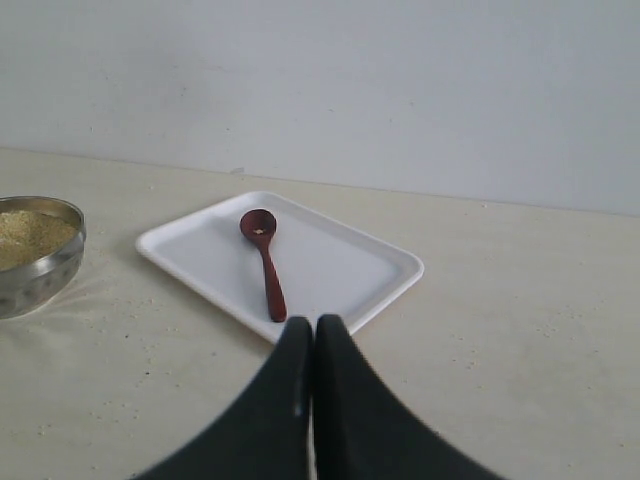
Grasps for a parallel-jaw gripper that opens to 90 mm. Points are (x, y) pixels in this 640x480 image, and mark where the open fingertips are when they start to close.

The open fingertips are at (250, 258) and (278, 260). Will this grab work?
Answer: Yes

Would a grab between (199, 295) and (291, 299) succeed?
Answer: No

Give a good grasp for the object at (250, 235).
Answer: [[251, 265], [282, 263]]

